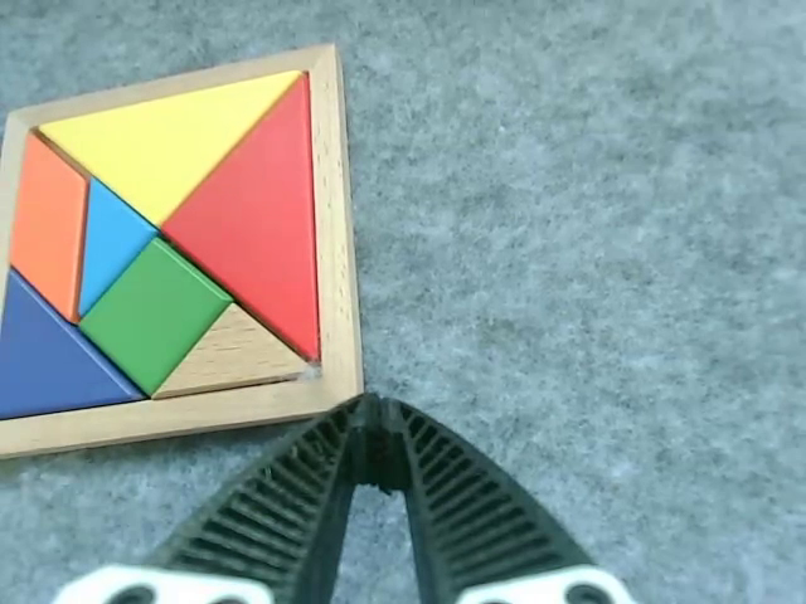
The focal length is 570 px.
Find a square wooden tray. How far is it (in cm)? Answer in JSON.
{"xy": [338, 227], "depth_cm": 15.9}
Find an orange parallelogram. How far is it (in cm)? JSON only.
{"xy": [47, 227], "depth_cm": 17.6}
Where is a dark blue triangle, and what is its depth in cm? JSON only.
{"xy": [44, 357], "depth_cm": 16.2}
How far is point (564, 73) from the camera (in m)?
0.170
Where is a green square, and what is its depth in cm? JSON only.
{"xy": [153, 315], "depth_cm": 16.0}
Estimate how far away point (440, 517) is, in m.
0.089
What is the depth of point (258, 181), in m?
0.167
